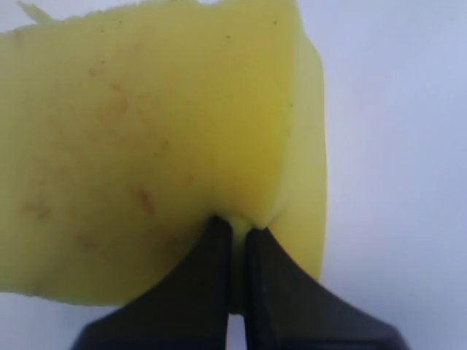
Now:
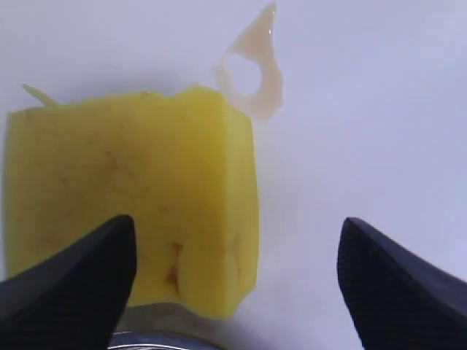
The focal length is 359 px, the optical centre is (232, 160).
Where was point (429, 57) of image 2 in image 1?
[442, 91]
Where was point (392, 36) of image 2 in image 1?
[380, 72]
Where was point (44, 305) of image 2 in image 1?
on the gripper
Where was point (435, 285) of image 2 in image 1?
on the gripper
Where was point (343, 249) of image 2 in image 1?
on the gripper
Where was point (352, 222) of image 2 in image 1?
on the gripper
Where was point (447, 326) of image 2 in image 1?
on the gripper
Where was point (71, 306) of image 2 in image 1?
on the gripper
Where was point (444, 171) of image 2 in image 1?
out of view
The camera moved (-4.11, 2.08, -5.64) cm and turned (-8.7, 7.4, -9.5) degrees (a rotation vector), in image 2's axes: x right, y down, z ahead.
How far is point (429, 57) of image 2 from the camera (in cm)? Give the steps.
Same point in image 1: (442, 91)
Lens distortion: small
Corrected for the turn = (442, 91) rotated by (8.7, -7.4, 9.5) degrees = (402, 71)
Disparity in x = 402 - 429 = -27 px
Pixels from centre = 402 - 232 = 170 px
Depth = (focal length * move right - pixels from centre * move ahead) / disparity = (359 * (-4.11) - 170 * (-5.64)) / (-27) = (-1475.49 - (-958.8)) / (-27) = -516.69 / (-27) = 19.1 cm
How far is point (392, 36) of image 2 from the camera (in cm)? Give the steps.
Same point in image 1: (380, 72)
Lens distortion: small
Corrected for the turn = (380, 72) rotated by (8.7, -7.4, 9.5) degrees = (350, 40)
Disparity in x = 350 - 392 = -42 px
Pixels from centre = 350 - 232 = 118 px
Depth = (focal length * move right - pixels from centre * move ahead) / disparity = (359 * (-4.11) - 118 * (-5.64)) / (-42) = (-1475.49 - (-665.52)) / (-42) = -809.97 / (-42) = 19.3 cm
